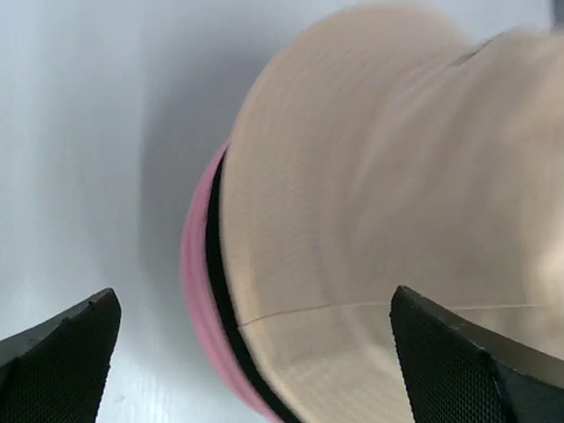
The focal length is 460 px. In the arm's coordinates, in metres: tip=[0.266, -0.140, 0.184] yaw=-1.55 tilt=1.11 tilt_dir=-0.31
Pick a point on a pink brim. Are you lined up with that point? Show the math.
Pink brim: at (201, 304)
Where the gripper would land if it went straight down: (119, 297)
Error right in the image ≈ 0.023 m
Error up in the image ≈ -0.003 m
Image right, in the arm's axes = (cos(yaw), sin(yaw)) = (cos(-1.55), sin(-1.55)) = (0.021, -1.000)
Image up, in the arm's axes = (-sin(yaw), cos(yaw)) = (1.000, 0.021)
Move = error right × image right + error up × image up = 0.023 × (0.021, -1.000) + (-0.003) × (1.000, 0.021) = (-0.003, -0.023) m
Goal = tip + move = (0.266, -0.140) + (-0.003, -0.023) = (0.263, -0.163) m
Length of the move = √((-0.003)² + (-0.023)²) = 0.023 m
Lined up (within 0.02 m)? 0.023 ≥ 0.02, so no
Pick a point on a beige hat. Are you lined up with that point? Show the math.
Beige hat: at (405, 155)
Where the gripper would land if it went straight down: (119, 297)
Error right in the image ≈ 0.064 m
Error up in the image ≈ 0.057 m
Image right, in the arm's axes = (cos(yaw), sin(yaw)) = (cos(-1.55), sin(-1.55)) = (0.021, -1.000)
Image up, in the arm's axes = (-sin(yaw), cos(yaw)) = (1.000, 0.021)
Move = error right × image right + error up × image up = 0.064 × (0.021, -1.000) + 0.057 × (1.000, 0.021) = (0.058, -0.063) m
Goal = tip + move = (0.266, -0.140) + (0.058, -0.063) = (0.324, -0.203) m
Length of the move = √(0.058² + (-0.063)²) = 0.086 m
Lined up (within 0.02 m)? 0.086 ≥ 0.02, so no
